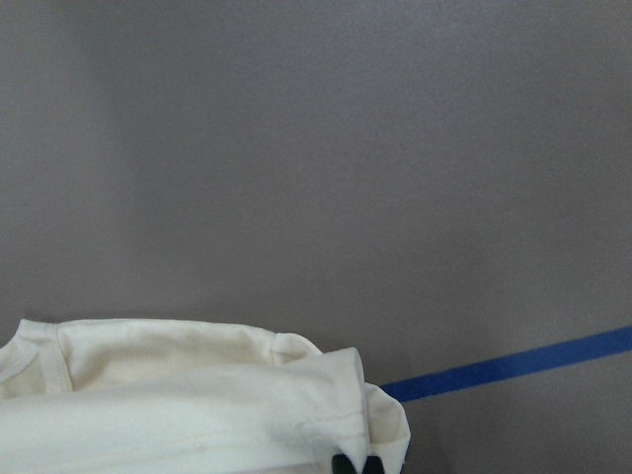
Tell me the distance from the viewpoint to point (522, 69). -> Roughly 18.7 centimeters
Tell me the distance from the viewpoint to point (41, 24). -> Roughly 22.8 centimeters
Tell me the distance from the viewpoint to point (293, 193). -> Roughly 20.9 centimeters
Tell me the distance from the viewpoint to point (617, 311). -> Roughly 18.7 centimeters
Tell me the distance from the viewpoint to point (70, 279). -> Roughly 23.5 centimeters
